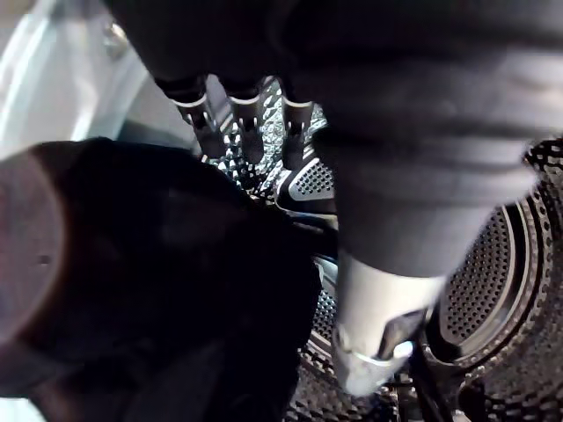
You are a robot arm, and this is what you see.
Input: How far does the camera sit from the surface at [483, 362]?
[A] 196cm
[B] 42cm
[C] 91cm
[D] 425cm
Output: B
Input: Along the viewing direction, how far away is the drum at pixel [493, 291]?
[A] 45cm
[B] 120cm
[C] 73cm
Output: A
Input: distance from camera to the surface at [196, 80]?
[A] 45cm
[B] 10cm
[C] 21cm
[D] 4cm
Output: B
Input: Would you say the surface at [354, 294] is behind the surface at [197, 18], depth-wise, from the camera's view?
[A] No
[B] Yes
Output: B
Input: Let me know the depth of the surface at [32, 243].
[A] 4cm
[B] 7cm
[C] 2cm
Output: B
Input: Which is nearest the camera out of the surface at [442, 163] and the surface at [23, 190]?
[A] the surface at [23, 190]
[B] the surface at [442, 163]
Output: B
